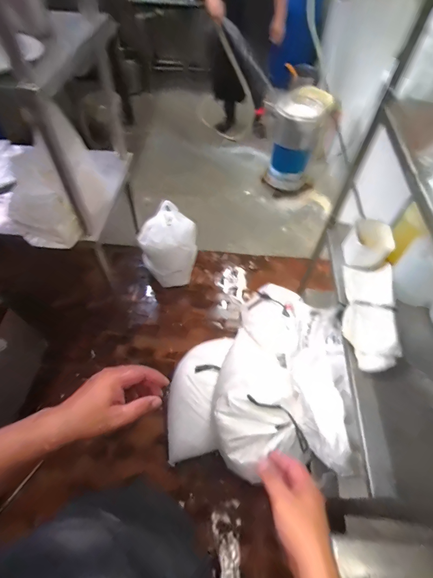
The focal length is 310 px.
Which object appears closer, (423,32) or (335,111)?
(423,32)

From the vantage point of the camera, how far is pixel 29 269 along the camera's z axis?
1.104 m

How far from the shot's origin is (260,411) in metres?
1.003

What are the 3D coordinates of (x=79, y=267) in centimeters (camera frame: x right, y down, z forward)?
(-58.0, -9.0, 130.0)

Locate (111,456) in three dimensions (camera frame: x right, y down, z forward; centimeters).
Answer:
(-41.3, 65.4, 120.2)

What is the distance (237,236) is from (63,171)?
186.7 cm

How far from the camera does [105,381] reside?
40.0cm

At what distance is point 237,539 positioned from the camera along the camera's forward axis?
3.529 ft

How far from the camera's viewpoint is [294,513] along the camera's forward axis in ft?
1.195

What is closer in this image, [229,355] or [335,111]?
[229,355]

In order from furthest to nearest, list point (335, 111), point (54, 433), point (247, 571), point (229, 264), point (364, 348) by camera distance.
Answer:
point (335, 111) > point (229, 264) > point (247, 571) > point (364, 348) > point (54, 433)

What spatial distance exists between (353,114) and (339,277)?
1765 millimetres

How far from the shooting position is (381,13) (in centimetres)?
181.4

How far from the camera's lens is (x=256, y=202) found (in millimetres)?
2392

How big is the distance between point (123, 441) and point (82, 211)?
0.907 meters

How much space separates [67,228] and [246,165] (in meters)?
1.708

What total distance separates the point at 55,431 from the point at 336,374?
2.784 ft

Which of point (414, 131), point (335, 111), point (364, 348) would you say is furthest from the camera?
point (335, 111)

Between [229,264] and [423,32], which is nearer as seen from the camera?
[423,32]

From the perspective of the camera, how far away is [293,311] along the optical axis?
129.5cm

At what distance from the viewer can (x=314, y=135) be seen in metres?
2.134

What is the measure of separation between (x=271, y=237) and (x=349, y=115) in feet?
3.310

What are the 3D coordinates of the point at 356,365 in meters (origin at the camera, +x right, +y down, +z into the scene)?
(0.380, 0.206, 0.832)
